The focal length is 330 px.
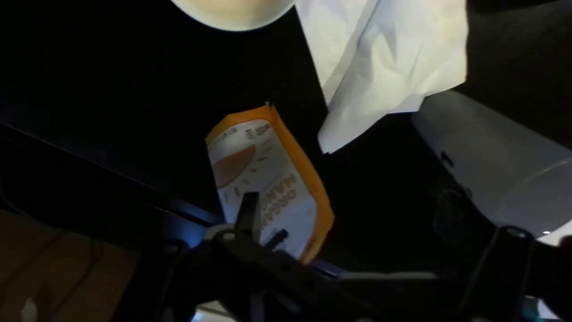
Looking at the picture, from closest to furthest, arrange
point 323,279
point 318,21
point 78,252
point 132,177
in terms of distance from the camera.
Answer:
point 323,279 < point 318,21 < point 132,177 < point 78,252

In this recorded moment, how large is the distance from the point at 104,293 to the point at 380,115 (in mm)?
567

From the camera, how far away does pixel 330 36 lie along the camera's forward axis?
1.045 ft

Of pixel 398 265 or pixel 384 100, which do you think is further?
pixel 398 265

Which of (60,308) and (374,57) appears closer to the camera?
(374,57)

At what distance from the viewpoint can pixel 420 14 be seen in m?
0.305

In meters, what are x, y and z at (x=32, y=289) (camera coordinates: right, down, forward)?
(-0.397, 0.196, 0.510)

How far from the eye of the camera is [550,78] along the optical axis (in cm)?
40.4

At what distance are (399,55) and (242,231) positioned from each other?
0.853 ft

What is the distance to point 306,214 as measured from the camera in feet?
0.767

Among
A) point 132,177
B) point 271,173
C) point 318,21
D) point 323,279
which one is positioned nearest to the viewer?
point 323,279

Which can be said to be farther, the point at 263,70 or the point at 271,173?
the point at 263,70

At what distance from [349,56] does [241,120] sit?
0.128m

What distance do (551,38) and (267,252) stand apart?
441 millimetres

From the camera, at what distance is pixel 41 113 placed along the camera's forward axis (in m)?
0.321

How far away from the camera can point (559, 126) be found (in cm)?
45.5

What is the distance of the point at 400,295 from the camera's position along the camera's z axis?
0.089 m

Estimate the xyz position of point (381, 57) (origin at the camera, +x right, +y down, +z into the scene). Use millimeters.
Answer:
(89, -101, 314)

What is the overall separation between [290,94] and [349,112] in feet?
0.225

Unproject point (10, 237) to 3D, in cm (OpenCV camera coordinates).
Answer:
(-44.4, 11.9, 52.6)

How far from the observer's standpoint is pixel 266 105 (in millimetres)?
353

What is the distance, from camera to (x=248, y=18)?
246 millimetres

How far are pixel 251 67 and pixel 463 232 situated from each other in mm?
256
